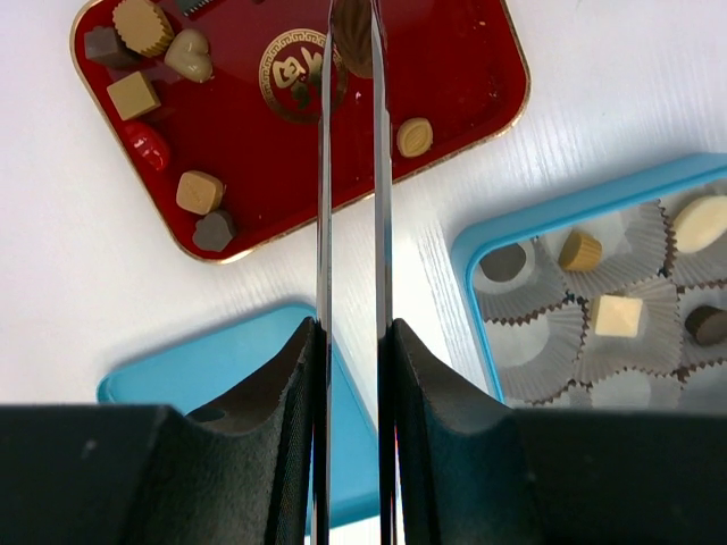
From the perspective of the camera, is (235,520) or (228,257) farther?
(228,257)

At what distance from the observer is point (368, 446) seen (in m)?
0.343

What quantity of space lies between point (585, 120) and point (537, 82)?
0.039 m

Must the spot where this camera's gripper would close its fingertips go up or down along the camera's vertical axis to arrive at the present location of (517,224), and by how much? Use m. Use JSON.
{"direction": "up", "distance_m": 0.048}

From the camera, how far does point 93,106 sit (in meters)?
0.285

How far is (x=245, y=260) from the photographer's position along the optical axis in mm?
309

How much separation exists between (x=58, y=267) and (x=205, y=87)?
0.552ft

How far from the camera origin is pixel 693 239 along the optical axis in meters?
0.273

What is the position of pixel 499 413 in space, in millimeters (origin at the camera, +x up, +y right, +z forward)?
(-24, 23, 77)

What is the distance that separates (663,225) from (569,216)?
0.069m

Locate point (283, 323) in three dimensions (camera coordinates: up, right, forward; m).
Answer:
(-0.034, -0.058, 0.318)

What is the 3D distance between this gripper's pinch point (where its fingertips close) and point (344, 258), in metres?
0.159

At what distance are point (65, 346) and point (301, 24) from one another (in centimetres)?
28.7

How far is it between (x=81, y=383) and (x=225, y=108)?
23.8 centimetres

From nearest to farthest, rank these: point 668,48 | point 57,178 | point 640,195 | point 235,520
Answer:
point 235,520 → point 640,195 → point 668,48 → point 57,178

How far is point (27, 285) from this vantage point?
322mm

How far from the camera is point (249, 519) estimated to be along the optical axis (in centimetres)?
5.7

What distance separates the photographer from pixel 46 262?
31.6cm

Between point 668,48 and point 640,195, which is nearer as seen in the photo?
point 640,195

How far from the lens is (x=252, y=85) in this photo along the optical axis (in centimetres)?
27.6

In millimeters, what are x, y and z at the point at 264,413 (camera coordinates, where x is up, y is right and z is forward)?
(-23, -17, 75)

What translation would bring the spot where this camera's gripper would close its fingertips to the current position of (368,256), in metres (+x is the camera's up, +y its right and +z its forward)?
(0.031, 0.006, 0.154)

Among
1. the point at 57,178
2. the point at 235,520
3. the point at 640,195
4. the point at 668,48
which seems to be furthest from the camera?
the point at 57,178

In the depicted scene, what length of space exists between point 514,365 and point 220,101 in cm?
26.4

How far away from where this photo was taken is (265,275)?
1.020 ft

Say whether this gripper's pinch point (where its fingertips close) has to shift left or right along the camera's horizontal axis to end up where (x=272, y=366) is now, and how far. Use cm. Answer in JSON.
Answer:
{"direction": "left", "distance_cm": 1.8}
